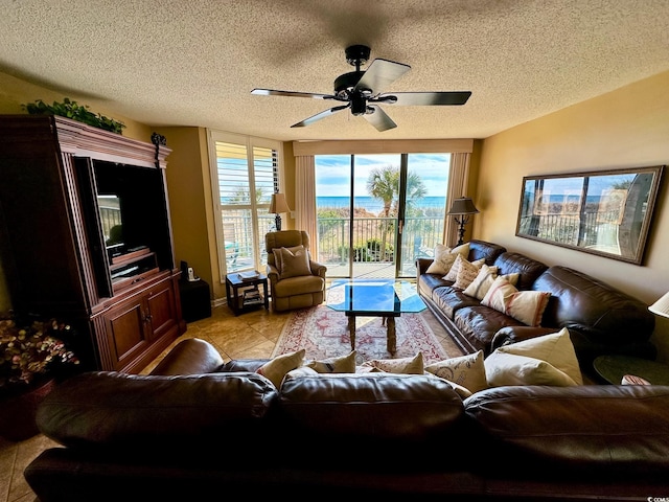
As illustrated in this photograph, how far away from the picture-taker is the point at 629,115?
208cm

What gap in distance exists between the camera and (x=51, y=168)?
5.59ft

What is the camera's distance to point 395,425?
727 mm

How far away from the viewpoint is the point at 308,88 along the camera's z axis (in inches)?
85.3

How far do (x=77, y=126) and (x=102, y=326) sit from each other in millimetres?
1417

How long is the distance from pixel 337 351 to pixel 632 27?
2901 mm

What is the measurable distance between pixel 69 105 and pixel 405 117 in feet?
9.71

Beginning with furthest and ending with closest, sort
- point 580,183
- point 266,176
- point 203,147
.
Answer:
point 266,176
point 203,147
point 580,183

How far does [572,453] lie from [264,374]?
1054mm

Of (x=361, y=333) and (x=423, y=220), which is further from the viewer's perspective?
(x=423, y=220)

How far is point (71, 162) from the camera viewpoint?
1.76 metres

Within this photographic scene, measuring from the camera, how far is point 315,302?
3584mm

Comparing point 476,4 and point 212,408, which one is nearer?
point 212,408

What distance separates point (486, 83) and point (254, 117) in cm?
226

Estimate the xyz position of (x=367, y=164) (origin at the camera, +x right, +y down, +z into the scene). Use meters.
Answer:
(0.55, -1.44, 4.43)

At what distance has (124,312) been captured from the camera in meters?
2.20

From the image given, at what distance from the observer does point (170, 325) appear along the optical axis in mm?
2805

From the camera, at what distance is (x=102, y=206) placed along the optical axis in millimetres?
2115

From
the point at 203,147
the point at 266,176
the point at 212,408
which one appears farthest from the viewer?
the point at 266,176

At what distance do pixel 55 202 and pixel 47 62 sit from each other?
88 centimetres

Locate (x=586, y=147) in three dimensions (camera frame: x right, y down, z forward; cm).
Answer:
(234, -95, 245)

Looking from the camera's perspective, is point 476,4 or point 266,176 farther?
point 266,176

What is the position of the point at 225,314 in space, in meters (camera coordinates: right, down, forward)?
(-1.42, 0.82, 3.43)
